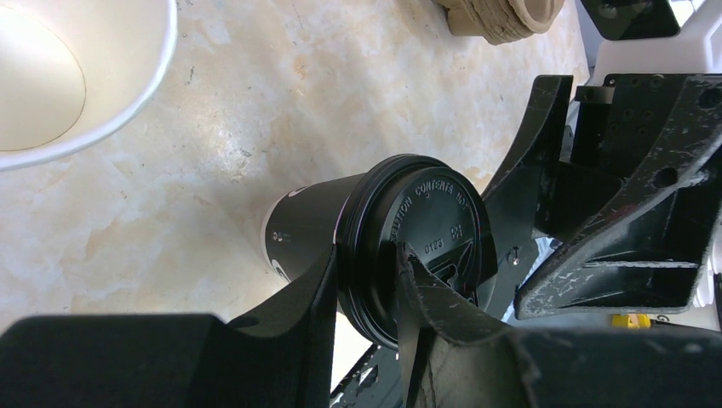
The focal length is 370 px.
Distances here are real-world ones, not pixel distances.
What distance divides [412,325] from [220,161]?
0.562 ft

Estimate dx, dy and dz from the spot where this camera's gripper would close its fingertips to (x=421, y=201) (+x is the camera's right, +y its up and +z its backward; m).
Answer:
(0.023, 0.020, -0.005)

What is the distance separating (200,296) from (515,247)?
19.0cm

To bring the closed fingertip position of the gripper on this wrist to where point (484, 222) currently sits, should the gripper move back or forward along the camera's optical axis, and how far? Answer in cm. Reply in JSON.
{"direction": "forward", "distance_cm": 3.5}

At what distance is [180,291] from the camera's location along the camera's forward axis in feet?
0.663

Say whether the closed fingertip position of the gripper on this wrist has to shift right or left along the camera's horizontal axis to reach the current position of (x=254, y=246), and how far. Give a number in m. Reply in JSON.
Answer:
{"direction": "left", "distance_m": 0.070}

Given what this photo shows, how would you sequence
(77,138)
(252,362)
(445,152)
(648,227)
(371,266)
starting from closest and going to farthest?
(252,362) < (77,138) < (371,266) < (648,227) < (445,152)

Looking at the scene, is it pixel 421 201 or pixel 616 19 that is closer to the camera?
pixel 421 201

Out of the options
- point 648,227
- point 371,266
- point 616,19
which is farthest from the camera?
point 616,19

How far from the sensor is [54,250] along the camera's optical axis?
16.7 centimetres

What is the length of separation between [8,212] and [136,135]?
0.200ft

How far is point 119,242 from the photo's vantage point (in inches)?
7.23

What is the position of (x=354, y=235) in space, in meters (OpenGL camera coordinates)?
(-0.005, -0.012, -0.141)

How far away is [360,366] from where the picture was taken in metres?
0.288

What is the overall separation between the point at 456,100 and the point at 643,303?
0.823 ft

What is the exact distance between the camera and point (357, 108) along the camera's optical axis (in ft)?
0.927

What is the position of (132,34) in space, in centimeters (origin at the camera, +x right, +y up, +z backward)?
(-6.7, 4.8, -10.3)

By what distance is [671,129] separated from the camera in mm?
148

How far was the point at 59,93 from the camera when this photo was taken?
167mm

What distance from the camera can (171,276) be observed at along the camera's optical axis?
19.9 centimetres

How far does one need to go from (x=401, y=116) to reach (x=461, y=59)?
0.367ft

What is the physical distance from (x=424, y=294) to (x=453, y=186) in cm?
8.6

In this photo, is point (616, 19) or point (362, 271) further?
point (616, 19)

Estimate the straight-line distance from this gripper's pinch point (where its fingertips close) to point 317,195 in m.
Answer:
0.054

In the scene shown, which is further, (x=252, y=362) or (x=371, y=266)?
(x=371, y=266)

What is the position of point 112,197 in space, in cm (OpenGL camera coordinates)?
(-12.7, 0.3, -18.2)

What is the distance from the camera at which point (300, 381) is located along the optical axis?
2.44 inches
